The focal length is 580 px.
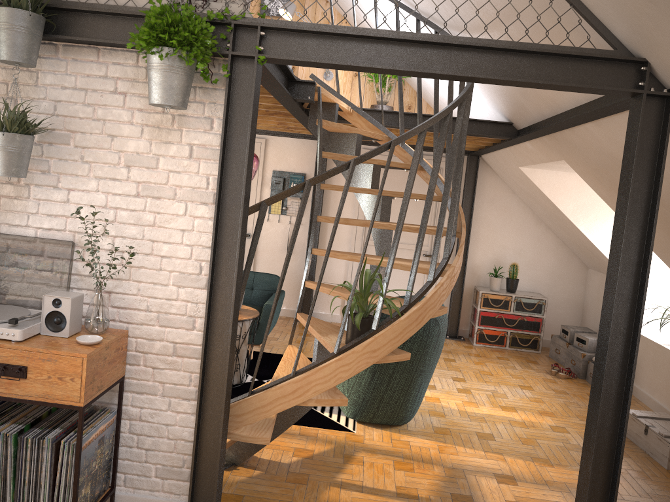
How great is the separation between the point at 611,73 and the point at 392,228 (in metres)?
1.74

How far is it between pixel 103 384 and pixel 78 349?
249 millimetres

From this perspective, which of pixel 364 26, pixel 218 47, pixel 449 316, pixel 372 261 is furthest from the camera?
pixel 449 316

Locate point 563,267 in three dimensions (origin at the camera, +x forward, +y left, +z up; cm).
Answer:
(744, -293, -53)

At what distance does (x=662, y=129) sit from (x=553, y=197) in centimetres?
360

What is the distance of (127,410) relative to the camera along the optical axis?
2.96 metres

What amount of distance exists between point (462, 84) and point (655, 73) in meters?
1.64

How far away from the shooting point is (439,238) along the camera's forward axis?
348cm

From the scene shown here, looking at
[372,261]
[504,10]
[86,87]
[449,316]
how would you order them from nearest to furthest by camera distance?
[86,87] < [504,10] < [372,261] < [449,316]

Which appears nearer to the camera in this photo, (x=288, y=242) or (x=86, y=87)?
(x=86, y=87)

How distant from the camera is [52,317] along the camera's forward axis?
2685 millimetres

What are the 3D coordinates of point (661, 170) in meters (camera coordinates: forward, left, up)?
(2.63, -1.49, 0.26)

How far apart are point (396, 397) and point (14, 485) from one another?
2.57m

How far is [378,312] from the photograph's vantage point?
3198 mm

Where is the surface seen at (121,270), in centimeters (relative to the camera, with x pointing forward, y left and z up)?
(291, 107, -22)

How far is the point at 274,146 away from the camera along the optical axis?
24.8 feet

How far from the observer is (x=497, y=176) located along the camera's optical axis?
7.42 metres

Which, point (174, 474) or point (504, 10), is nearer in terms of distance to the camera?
point (174, 474)

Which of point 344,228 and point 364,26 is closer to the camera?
point 364,26

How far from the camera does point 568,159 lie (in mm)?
4612

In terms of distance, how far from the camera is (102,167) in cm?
289

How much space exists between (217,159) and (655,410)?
4.85m

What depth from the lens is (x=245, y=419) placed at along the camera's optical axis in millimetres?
3039
